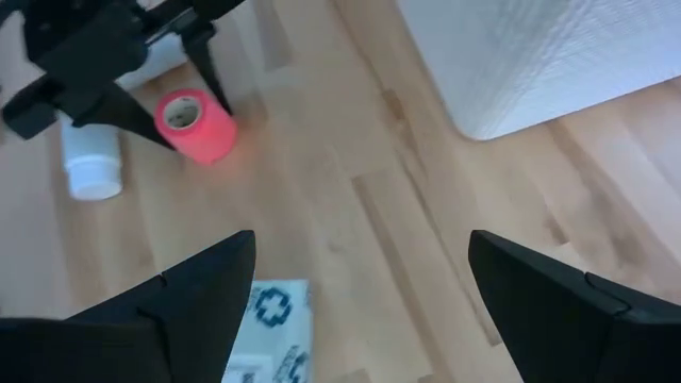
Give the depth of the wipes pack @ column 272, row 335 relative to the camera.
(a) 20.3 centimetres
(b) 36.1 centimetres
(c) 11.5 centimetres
a
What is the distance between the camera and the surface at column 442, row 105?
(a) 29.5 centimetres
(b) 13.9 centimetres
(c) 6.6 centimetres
a
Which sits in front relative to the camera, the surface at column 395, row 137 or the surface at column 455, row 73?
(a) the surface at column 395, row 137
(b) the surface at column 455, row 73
b
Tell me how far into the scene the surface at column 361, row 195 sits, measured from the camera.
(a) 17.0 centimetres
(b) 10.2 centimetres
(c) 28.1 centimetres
c
